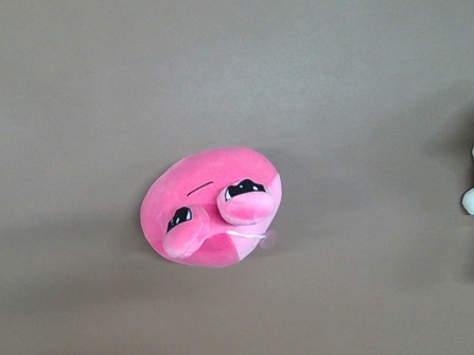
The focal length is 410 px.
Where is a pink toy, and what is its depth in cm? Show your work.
Position in the image: (207, 211)
Edges: (211, 149), (211, 266)
Size in the image = 266 - 149 = 117 px
Actual size ~ 14.2 cm
Distance = focal length * actual size / size in the image = 410 * 14.2 / 117 = 49.8 cm
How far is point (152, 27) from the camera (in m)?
0.565
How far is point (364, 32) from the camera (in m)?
0.554
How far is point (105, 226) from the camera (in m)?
0.620
